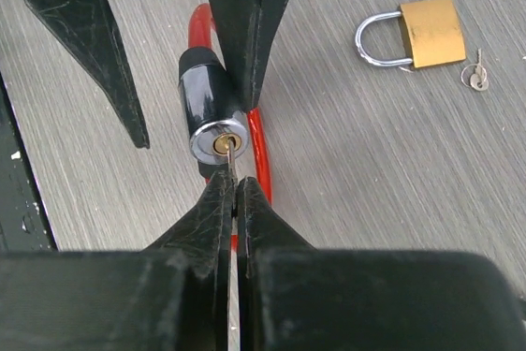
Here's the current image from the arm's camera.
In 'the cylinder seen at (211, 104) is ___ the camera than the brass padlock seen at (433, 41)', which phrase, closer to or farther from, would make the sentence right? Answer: closer to
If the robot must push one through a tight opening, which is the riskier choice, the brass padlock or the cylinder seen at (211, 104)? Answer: the brass padlock
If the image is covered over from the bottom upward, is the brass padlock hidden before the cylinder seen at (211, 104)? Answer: no
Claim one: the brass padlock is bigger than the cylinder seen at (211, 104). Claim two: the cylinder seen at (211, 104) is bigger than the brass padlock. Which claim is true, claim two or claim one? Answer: claim one
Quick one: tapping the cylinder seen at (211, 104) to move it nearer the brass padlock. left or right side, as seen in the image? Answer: left
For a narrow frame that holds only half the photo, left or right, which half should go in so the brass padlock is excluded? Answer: left
